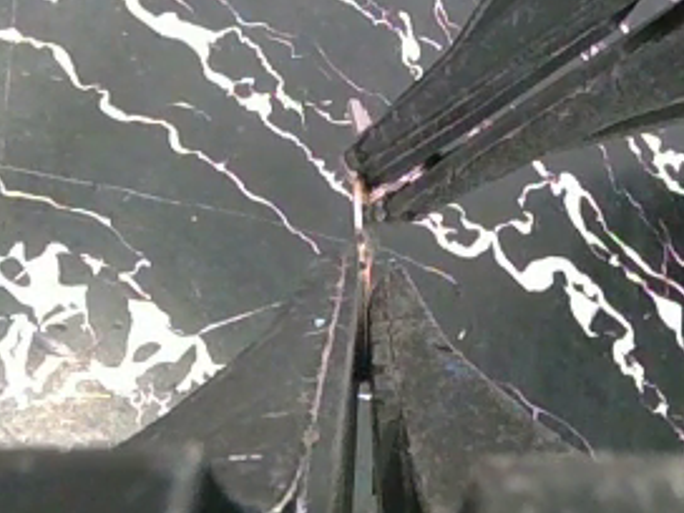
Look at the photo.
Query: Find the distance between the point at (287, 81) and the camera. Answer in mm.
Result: around 338 millimeters
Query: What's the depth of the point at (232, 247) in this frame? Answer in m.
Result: around 0.309 meters
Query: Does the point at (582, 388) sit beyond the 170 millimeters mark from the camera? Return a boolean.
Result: true
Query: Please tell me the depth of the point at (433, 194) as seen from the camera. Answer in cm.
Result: around 15.2 centimeters
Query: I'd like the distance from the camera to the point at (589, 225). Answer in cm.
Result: around 42.4 centimeters
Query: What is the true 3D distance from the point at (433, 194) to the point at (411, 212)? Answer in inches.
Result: around 0.2 inches
